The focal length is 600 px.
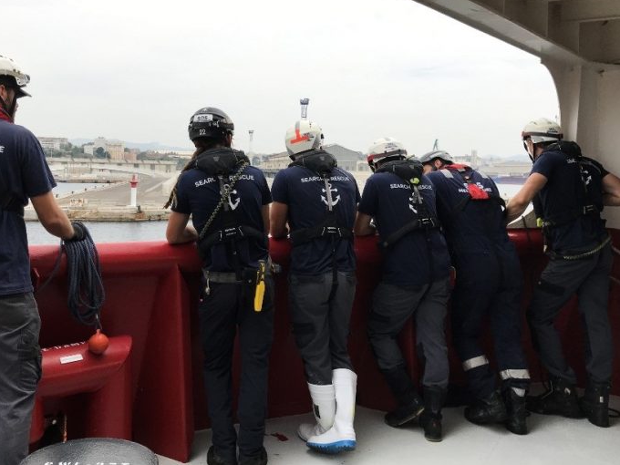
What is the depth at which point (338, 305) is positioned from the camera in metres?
3.12

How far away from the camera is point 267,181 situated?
302 cm

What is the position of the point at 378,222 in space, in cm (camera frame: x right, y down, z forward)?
(38, -5, 336)

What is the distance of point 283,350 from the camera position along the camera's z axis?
3463 millimetres

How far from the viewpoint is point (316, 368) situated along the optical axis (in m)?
3.07

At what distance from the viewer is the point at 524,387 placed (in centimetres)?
346

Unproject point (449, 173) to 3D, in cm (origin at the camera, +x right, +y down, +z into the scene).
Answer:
(81, -34, 357)

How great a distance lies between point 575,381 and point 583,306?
1.47ft

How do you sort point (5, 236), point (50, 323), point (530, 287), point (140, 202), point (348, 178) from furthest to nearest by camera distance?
point (140, 202)
point (530, 287)
point (348, 178)
point (50, 323)
point (5, 236)

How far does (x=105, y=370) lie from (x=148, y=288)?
49 centimetres

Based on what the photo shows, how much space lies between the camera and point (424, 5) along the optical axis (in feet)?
10.1

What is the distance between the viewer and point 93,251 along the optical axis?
2637 millimetres

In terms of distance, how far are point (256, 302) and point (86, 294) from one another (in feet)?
2.50

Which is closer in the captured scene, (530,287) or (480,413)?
(480,413)

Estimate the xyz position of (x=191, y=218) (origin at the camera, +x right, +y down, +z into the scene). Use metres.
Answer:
(-0.57, -0.07, 2.87)

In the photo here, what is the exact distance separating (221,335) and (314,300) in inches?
19.9

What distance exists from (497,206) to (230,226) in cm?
165

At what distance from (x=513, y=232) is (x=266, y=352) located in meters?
2.07

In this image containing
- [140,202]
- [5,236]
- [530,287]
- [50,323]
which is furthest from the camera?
[140,202]

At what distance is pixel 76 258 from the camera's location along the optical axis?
258cm

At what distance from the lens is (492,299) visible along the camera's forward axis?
355cm

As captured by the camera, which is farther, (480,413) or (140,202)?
(140,202)

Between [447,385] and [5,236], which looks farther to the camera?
[447,385]
